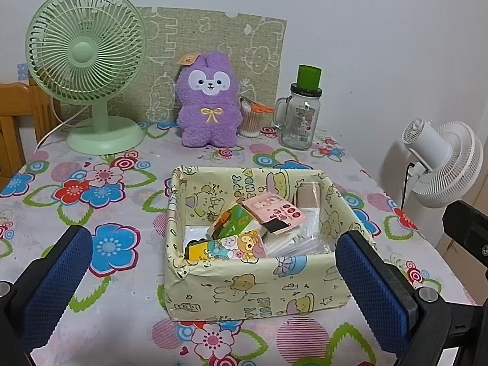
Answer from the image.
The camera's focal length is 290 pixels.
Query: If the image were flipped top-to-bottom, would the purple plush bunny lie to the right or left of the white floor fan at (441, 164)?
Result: left
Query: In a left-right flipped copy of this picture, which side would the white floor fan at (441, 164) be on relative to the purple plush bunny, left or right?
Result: left
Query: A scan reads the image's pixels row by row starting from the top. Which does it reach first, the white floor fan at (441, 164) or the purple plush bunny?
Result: the purple plush bunny
